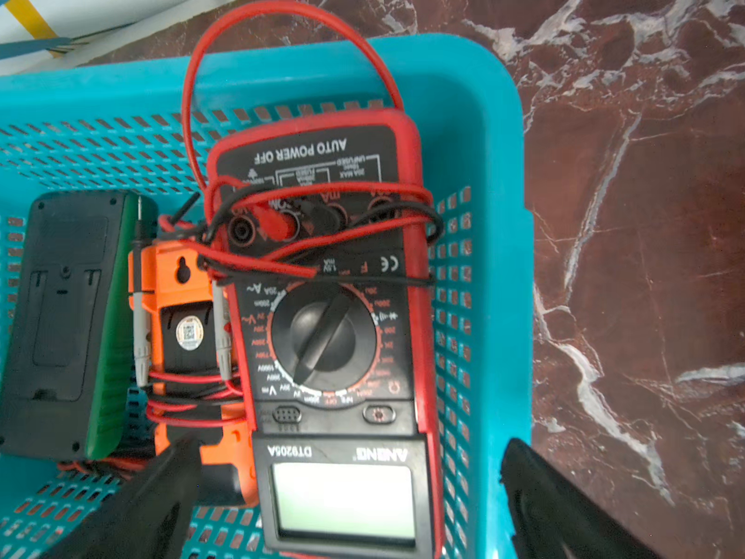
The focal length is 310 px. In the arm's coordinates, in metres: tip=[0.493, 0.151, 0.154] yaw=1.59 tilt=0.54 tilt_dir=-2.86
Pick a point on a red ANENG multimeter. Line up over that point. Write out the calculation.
Red ANENG multimeter: at (331, 338)
Spot straight below the gripper: (360, 411)
Error right in the picture: about -0.011 m
Error up in the picture: about 0.029 m
Picture right, in the arm's axes = (cos(yaw), sin(yaw)) = (cos(1.59), sin(1.59)) = (-0.019, 1.000)
Picture up, in the arm's axes = (-sin(yaw), cos(yaw)) = (-1.000, -0.019)
Move = error right * picture right + error up * picture up = -0.011 * (-0.019, 1.000) + 0.029 * (-1.000, -0.019) = (-0.029, -0.012) m
New position = tip + move = (0.493, 0.151) + (-0.029, -0.012) = (0.464, 0.139) m
Length of the move = sqrt((-0.029)^2 + (-0.012)^2) = 0.031 m
Lined up before moving (within 0.02 m)? 0.031 >= 0.02, so no
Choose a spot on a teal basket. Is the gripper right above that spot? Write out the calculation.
Teal basket: at (487, 145)
Spot straight below the gripper: (360, 411)
Error right in the picture: about 0.048 m
Error up in the picture: about 0.097 m
Picture right, in the arm's axes = (cos(yaw), sin(yaw)) = (cos(1.59), sin(1.59)) = (-0.019, 1.000)
Picture up, in the arm's axes = (-sin(yaw), cos(yaw)) = (-1.000, -0.019)
Move = error right * picture right + error up * picture up = 0.048 * (-0.019, 1.000) + 0.097 * (-1.000, -0.019) = (-0.098, 0.046) m
New position = tip + move = (0.493, 0.151) + (-0.098, 0.046) = (0.395, 0.197) m
Length of the move = sqrt((-0.098)^2 + 0.046^2) = 0.108 m
Lined up (within 0.02 m)? 0.108 >= 0.02, so no
